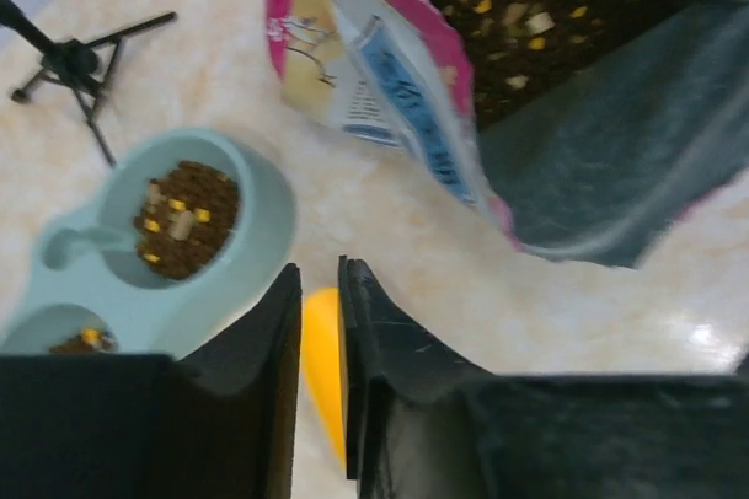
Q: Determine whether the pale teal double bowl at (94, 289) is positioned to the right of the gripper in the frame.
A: nope
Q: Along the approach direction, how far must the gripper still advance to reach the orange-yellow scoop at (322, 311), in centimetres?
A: 8.5
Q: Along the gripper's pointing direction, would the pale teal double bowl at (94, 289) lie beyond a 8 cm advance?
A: yep
